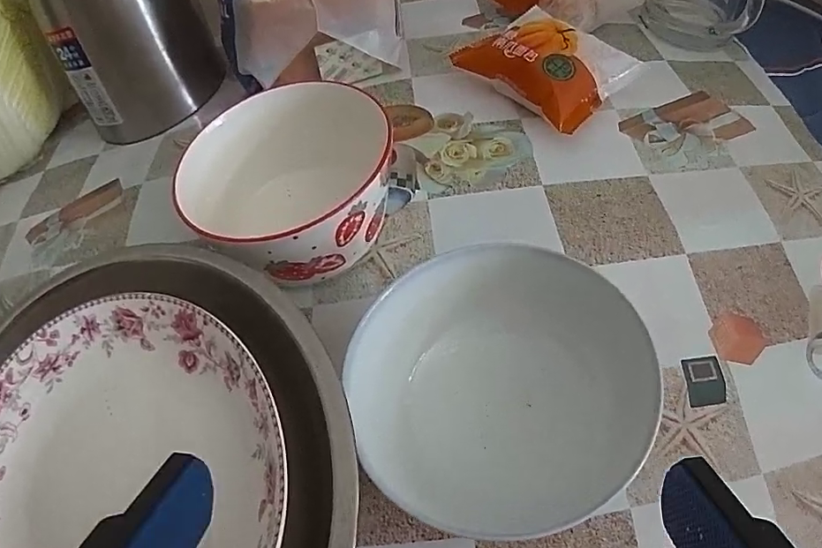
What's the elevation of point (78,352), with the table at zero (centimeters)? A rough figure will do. 4 centimeters.
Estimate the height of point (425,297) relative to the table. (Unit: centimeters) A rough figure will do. 4 centimeters.
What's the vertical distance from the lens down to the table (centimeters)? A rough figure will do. 22 centimeters.
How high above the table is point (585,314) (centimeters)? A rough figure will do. 4 centimeters.
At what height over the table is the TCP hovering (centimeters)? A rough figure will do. 10 centimeters.
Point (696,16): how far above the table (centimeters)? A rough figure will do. 2 centimeters.
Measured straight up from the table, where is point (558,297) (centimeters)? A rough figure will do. 4 centimeters.
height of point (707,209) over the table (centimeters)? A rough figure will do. 0 centimeters.
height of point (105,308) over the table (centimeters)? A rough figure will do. 5 centimeters.
